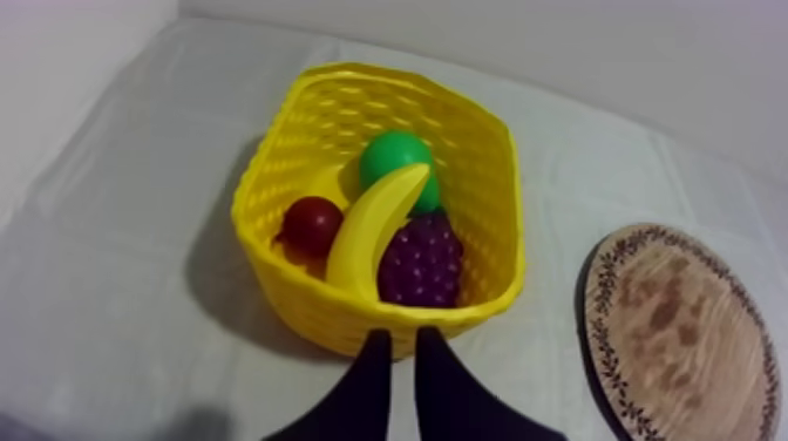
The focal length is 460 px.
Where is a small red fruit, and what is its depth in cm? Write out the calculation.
Position in the image: (312, 223)
Opposite edges: (299, 250), (322, 197)
Apparent span = sqrt((322 - 299)**2 + (250 - 197)**2) = 58 px
Physical span ~ 4.5 cm
Depth = focal length * physical span / apparent span = 460 * 4.5 / 58 = 35.7 cm
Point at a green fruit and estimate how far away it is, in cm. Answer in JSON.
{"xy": [393, 158], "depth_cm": 38.0}
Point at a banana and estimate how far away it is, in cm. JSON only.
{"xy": [373, 229], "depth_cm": 33.1}
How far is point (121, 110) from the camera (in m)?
0.463
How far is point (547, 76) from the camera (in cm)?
63.8
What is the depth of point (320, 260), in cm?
35.4
